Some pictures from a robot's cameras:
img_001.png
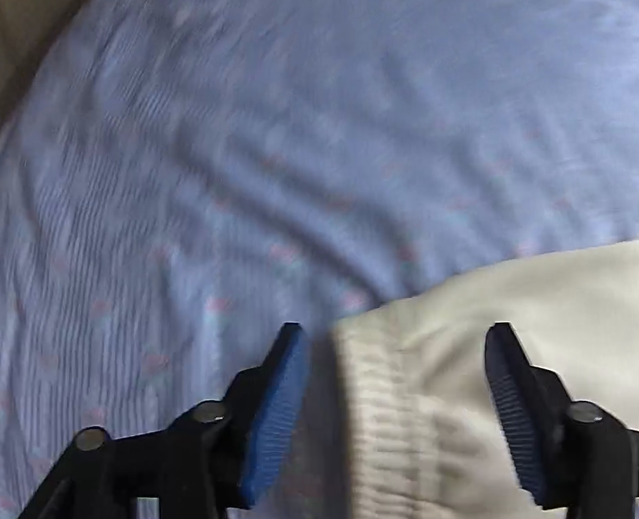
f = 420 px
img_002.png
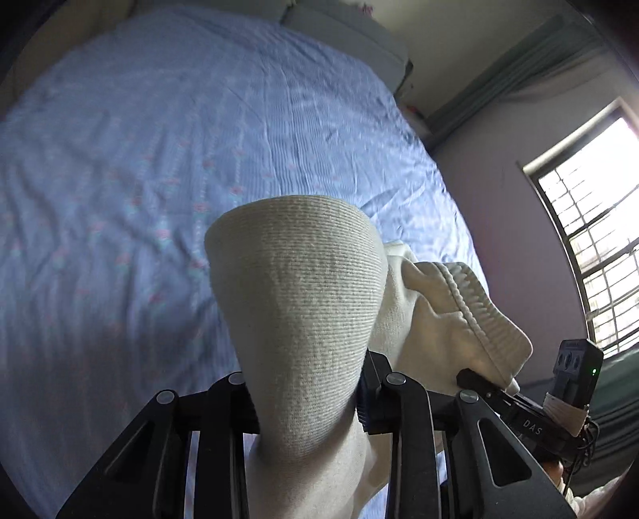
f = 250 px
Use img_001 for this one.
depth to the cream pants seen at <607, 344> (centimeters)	28
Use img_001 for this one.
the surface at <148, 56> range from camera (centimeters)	47
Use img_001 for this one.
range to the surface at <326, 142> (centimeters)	39
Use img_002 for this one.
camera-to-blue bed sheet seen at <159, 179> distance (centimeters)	29
